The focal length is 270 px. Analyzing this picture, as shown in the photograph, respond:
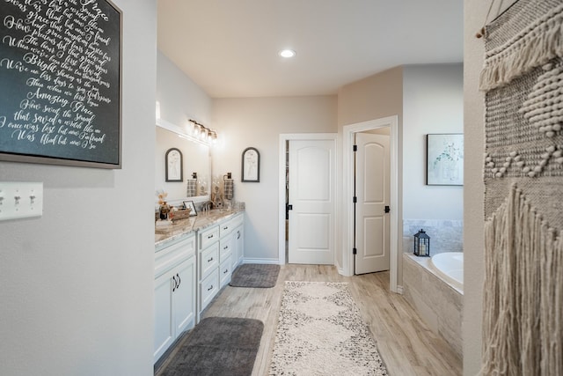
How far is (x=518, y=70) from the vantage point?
0.55m

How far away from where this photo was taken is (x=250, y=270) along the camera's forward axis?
154 inches

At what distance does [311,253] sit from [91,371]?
3.46 meters

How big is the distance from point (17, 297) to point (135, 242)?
55 cm

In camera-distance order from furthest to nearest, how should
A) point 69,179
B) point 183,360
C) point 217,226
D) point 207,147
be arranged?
point 207,147
point 217,226
point 183,360
point 69,179

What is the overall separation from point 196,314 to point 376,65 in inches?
127

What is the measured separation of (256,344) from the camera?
2.14 meters

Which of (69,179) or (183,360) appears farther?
(183,360)

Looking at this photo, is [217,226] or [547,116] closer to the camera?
[547,116]

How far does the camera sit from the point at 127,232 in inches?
50.8

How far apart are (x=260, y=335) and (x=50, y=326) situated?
1668 millimetres

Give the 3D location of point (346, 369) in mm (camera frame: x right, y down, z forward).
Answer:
(443, 1242, 1859)

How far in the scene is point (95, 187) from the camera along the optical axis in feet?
3.61

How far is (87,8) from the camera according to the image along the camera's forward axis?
101 cm

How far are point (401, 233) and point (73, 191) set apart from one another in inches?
122

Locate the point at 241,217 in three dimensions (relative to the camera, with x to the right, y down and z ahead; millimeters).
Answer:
(-608, 454, 4117)

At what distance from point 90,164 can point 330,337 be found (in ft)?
6.92

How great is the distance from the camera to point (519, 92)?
56 centimetres

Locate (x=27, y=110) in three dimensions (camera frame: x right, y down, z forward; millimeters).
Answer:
(-750, -229, 801)

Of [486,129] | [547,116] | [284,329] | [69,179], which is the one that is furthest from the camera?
[284,329]

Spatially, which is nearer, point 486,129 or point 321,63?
point 486,129

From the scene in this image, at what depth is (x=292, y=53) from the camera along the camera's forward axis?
9.28 ft

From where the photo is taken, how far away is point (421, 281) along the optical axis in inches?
104
